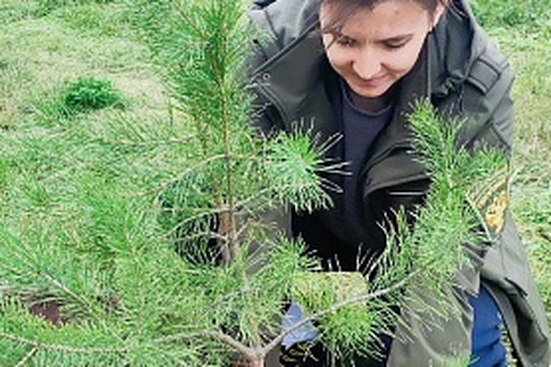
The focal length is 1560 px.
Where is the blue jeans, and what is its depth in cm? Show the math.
Location: (482, 346)
Endpoints: (282, 326), (506, 354)
Span in the image = √((506 − 282)² + (354 − 326)²) = 226 px
Physical span ≈ 35.0 cm
Distance = focal length × physical span ÷ span in the image = 1560 × 35.0 ÷ 226 = 241.6 cm
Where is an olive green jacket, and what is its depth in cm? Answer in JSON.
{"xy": [401, 177], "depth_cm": 215.8}
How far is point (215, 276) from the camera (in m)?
1.876
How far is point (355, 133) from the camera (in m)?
2.185
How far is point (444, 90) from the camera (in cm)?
214.3
